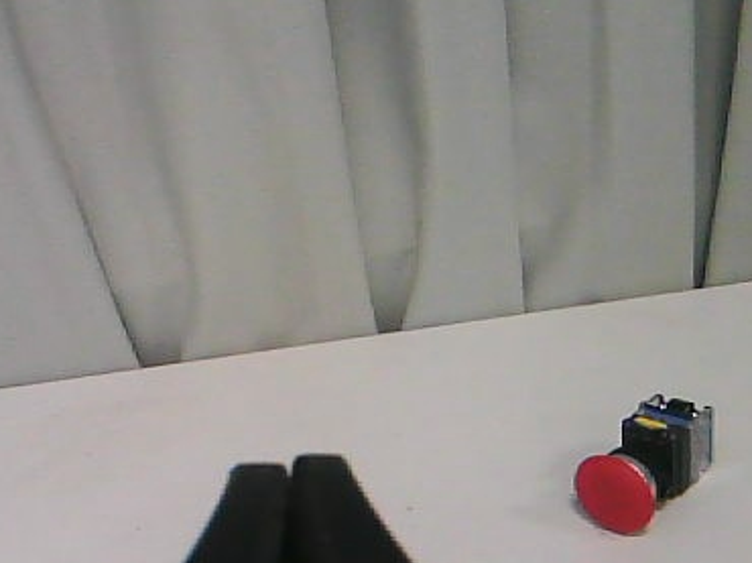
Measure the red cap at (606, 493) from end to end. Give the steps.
Real size ≈ 3.3 cm
Opposite edges: (578, 493), (655, 493)
Apparent size = 655 - 578 = 77 px
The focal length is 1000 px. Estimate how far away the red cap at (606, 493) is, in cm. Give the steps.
Distance = focal length * real size / apparent size = 1000 * 3.3 / 77 = 42.9 cm
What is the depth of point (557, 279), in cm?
66.0
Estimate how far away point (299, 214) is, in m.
0.624
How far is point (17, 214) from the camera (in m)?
0.604
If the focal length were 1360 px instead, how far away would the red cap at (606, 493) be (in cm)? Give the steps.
Distance = focal length * real size / apparent size = 1360 * 3.3 / 77 = 58.3 cm
